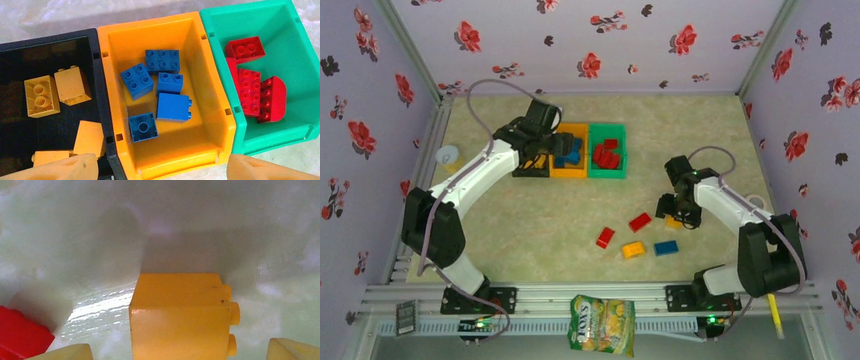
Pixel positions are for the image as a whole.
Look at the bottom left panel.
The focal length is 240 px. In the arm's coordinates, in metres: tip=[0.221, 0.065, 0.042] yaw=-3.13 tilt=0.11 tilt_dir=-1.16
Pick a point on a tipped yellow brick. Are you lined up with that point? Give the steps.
Tipped yellow brick: at (182, 322)
Spot straight below the gripper: (179, 350)
Error right in the image ≈ 0.001 m
Error up in the image ≈ 0.012 m
Image right, in the arm's axes = (cos(yaw), sin(yaw)) = (cos(-3.13), sin(-3.13)) = (-1.000, -0.012)
Image up, in the arm's axes = (-sin(yaw), cos(yaw)) = (0.012, -1.000)
Move = error right · image right + error up · image up = 0.001 · (-1.000, -0.012) + 0.012 · (0.012, -1.000) = (-0.001, -0.012) m
Target = tip + move = (0.221, 0.065) + (-0.001, -0.012) = (0.220, 0.053) m
Length of the move = √((-0.001)² + (-0.012)²) = 0.012 m
Lined up (within 0.02 m)? 0.012 < 0.02, so yes
